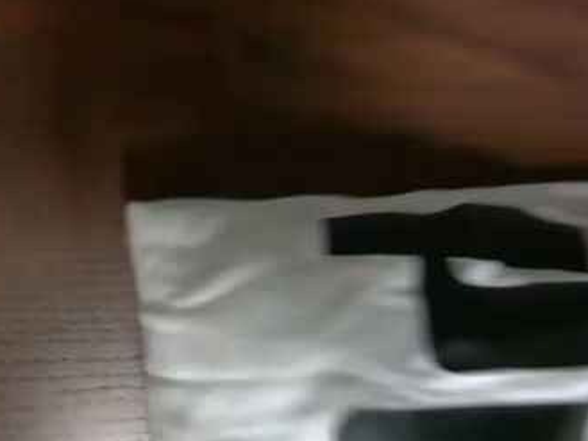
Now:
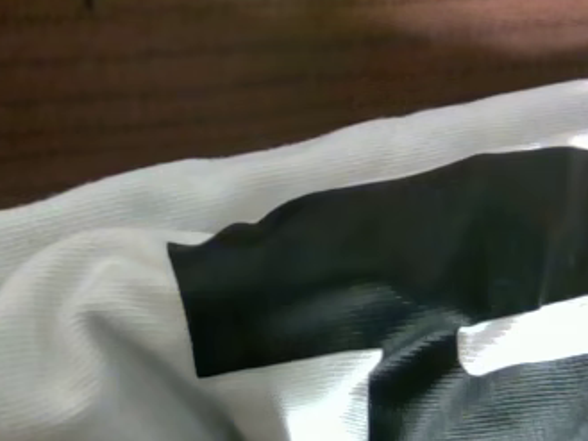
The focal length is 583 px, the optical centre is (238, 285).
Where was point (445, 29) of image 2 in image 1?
[554, 164]
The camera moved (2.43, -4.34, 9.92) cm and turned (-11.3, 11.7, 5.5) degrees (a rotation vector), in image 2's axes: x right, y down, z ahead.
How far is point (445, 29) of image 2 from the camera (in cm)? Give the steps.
In image 1: (554, 164)
Lens distortion: small
Without the rotation = (554, 164) rotated by (11.3, -11.7, -5.5) degrees = (411, 29)
Disparity in x = 411 - 445 = -34 px
Pixels from centre = 411 - 238 = 173 px
Depth = (focal length * move right - pixels from centre * move ahead) / disparity = (583 * 2.43 - 173 * 9.92) / (-34) = (1416.69 - 1716.16) / (-34) = -299.47 / (-34) = 8.8 cm
